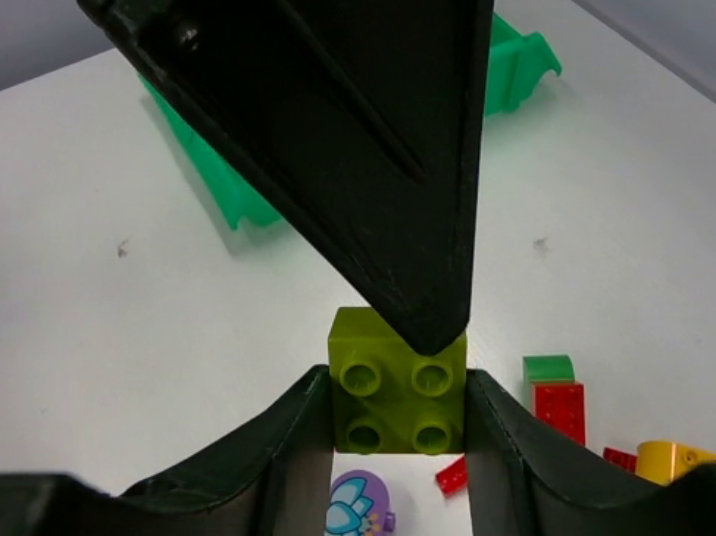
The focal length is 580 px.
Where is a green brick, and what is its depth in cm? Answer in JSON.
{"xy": [397, 397], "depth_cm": 13.0}
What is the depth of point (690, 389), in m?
0.41
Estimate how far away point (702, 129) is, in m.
0.55
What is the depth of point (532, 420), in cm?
10.3
